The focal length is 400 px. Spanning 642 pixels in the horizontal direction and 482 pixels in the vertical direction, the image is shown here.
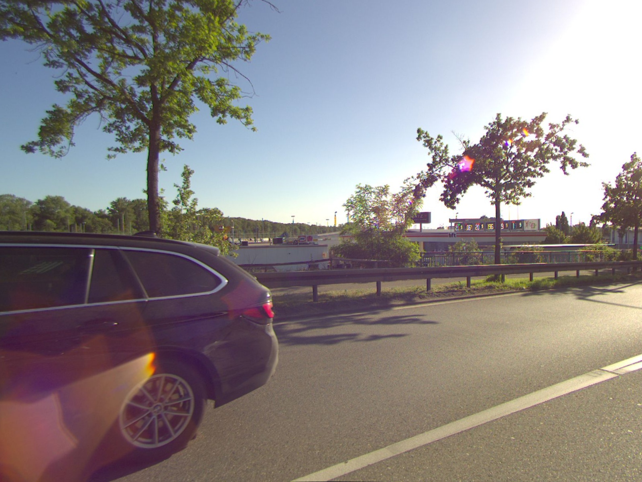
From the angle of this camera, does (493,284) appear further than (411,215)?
No

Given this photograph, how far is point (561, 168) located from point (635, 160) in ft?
39.0

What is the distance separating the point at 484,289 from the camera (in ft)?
38.7

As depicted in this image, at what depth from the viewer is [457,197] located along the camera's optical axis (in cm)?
1374

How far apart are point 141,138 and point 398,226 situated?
36.3 feet

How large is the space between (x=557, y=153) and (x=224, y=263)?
49.1 ft

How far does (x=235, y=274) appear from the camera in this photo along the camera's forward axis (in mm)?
3338

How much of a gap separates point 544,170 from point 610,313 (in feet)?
26.8

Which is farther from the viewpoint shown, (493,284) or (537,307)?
(493,284)

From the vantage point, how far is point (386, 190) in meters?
16.3

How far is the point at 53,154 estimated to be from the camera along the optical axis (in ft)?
26.5

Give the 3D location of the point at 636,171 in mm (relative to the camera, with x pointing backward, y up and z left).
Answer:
(-21175, 3679, -17479)

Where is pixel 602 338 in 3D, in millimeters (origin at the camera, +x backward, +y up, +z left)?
(-6365, -1555, -4680)

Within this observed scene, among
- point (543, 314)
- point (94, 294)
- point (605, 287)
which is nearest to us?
point (94, 294)

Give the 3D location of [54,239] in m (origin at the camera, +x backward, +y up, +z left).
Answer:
(-3.01, 0.01, 1.97)

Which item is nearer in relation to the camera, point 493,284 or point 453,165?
point 493,284

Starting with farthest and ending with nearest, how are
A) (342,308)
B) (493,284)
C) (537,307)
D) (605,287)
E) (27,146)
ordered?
(605,287) → (493,284) → (537,307) → (27,146) → (342,308)

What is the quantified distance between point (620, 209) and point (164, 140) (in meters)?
22.3

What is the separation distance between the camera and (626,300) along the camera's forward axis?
433 inches

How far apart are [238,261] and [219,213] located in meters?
10.2

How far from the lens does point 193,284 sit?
11.2 feet

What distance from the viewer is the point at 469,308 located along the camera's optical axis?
873cm

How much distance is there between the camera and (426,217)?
4344 cm
